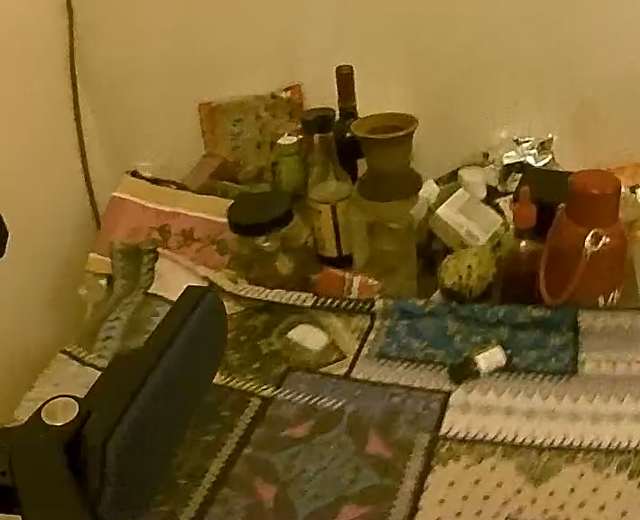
[request] please estimate depth for the surface at (284, 88)
[reply] 40.0 in
[request] Please give distance of the surface at (199, 314) from the surface at (499, 401).
[reply] 21.6 in
[request] am i right that the surface at (487, 239) is further from camera than the surface at (39, 263)
(Y/N)
[reply] N
[request] How much further away from here is the surface at (630, 95) than the surface at (199, 314)?
[reply] 25.9 in
[request] Which sits in front relative to the camera, the surface at (499, 401) or the surface at (63, 62)?
[reply] The surface at (499, 401)
[request] Measure the straight-line distance from the surface at (630, 95) to the surface at (63, 62).
[reply] 47.7 in
